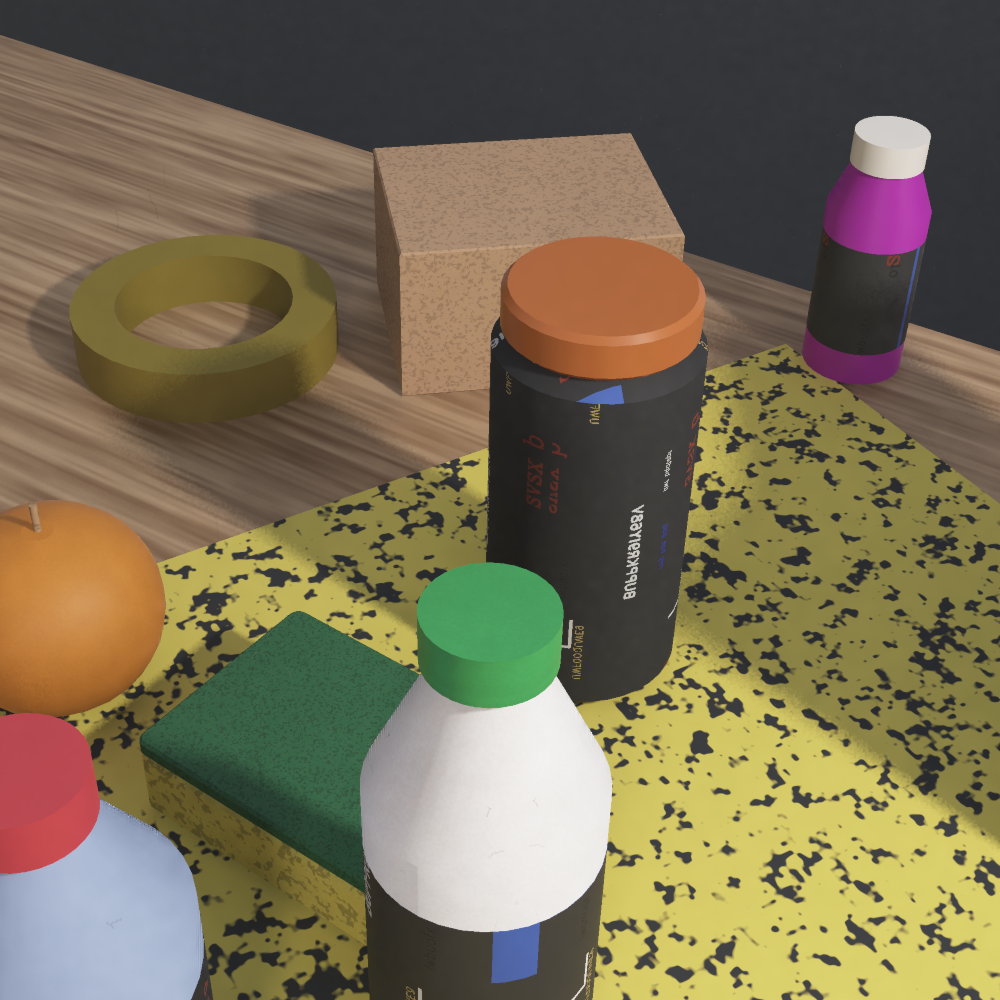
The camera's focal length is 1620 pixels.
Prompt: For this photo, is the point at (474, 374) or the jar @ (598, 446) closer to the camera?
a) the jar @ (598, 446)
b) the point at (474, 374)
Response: a)

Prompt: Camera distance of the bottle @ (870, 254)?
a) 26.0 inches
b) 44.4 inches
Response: a)

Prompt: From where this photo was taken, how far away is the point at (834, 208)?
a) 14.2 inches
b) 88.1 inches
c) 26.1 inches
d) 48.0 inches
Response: c)

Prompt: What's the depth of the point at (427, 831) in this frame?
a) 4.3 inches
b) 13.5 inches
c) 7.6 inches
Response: b)

